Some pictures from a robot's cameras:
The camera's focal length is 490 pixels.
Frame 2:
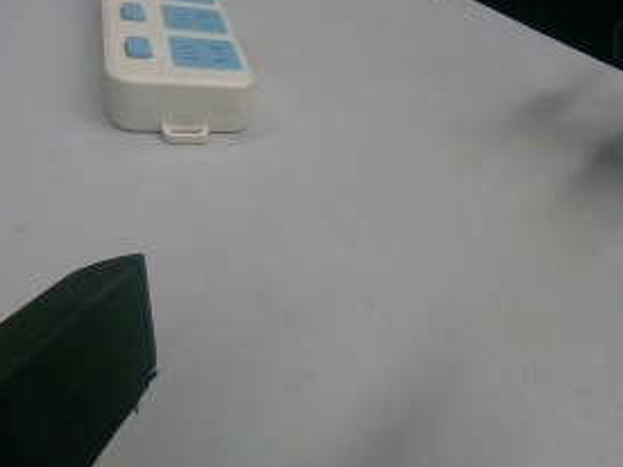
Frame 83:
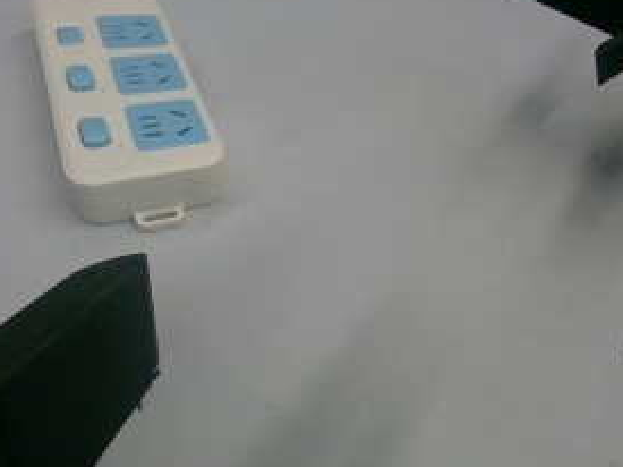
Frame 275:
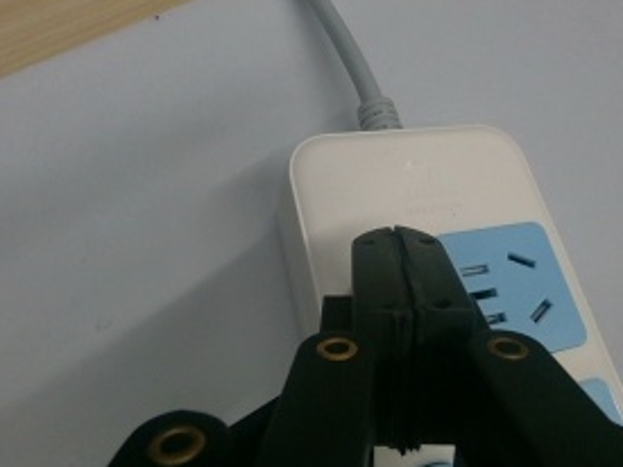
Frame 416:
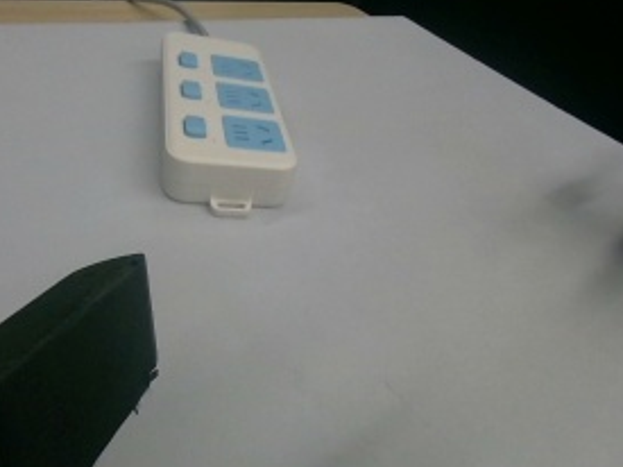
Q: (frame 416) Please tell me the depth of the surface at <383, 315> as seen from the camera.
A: It's about 24.7 cm away.
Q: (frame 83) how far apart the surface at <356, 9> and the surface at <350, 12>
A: About 0.8 cm, straight-line.
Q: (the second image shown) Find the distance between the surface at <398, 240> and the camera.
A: That's 26.1 cm.
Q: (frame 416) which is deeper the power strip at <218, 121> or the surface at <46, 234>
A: The power strip at <218, 121> lies farther out.
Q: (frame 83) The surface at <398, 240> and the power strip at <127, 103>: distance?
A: I get 15.4 cm.
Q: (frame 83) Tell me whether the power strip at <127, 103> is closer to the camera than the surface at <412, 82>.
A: Yes
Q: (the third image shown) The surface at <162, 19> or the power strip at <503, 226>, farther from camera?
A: The surface at <162, 19>, it's more distant.
